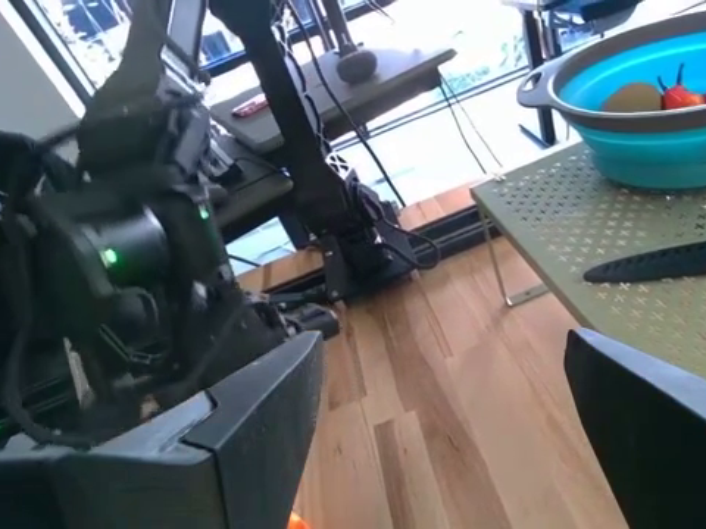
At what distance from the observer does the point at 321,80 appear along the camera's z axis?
1.034 meters

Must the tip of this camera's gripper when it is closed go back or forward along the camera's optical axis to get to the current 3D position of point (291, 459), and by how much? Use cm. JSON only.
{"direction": "back", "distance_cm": 2.1}

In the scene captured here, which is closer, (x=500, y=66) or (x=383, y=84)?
(x=383, y=84)

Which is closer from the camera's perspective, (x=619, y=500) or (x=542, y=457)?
(x=619, y=500)

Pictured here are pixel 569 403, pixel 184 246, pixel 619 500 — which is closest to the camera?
pixel 619 500

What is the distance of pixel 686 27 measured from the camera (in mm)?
377

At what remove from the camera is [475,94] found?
11.346 feet

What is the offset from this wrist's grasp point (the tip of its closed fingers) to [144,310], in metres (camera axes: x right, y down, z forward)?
(-0.147, 0.009, 0.193)

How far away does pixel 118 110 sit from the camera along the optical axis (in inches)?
12.52

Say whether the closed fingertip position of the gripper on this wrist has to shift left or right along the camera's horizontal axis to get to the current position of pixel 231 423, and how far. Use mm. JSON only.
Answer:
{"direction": "left", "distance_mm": 39}

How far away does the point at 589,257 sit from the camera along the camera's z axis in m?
0.310

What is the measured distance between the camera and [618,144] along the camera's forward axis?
12.24 inches

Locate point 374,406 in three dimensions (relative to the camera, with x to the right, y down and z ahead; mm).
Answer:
(23, 144, 484)

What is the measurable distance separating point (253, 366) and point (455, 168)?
110.52 inches

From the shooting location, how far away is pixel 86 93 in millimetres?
3221

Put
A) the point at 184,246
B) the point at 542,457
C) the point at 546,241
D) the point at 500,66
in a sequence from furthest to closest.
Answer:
the point at 500,66, the point at 542,457, the point at 546,241, the point at 184,246

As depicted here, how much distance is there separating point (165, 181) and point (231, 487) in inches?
10.72

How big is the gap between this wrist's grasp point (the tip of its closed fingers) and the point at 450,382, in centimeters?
38.2

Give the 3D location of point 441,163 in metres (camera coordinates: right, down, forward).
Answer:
(0.551, -0.618, 2.878)

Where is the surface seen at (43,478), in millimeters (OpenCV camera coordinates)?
(-22, 15, 36)

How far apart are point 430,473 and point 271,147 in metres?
0.676

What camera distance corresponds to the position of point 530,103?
35.8cm

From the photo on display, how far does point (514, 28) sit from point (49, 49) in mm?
2942

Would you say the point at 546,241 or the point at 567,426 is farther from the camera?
the point at 567,426

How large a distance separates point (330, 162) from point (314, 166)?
0.067 ft

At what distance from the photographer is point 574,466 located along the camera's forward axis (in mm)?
354

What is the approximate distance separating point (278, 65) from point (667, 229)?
39.9cm
